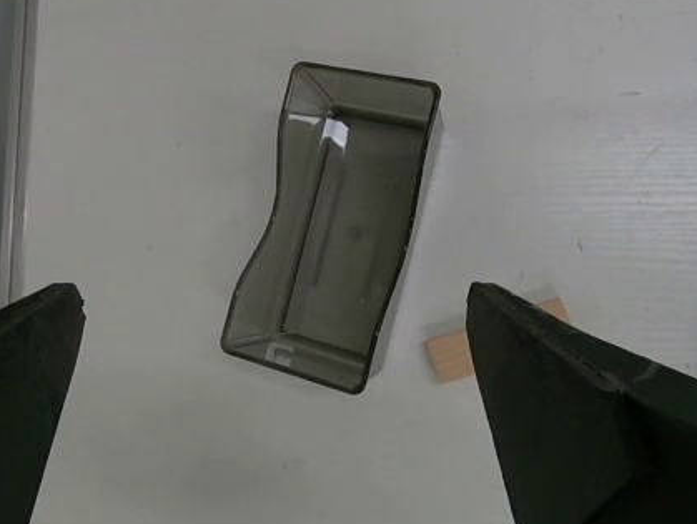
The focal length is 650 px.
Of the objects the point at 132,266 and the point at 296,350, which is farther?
the point at 132,266

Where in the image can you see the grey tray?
[336, 223]

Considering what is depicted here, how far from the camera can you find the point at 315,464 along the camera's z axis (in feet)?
1.29

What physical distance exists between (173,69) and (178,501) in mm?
284

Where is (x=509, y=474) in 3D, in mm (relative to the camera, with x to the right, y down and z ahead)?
(30, 40, 127)

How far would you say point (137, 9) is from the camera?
0.44 meters

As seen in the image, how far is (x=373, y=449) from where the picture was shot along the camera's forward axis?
1.264 feet

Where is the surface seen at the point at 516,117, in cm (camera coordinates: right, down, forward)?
(9.5, -8.3, 37.6)

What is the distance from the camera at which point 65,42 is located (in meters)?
0.45

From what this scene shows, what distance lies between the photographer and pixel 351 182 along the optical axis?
0.39 metres

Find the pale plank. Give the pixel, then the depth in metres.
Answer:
(456, 353), 0.365 metres

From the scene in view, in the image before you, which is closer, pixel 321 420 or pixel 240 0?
pixel 321 420

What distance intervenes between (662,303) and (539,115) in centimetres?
12.0

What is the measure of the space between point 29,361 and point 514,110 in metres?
0.32

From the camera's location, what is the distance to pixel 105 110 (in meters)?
0.44

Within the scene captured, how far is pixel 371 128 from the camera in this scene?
1.289 feet

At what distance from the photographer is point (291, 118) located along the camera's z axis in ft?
1.14

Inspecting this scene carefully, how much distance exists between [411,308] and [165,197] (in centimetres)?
17.8

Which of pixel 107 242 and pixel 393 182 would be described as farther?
pixel 107 242
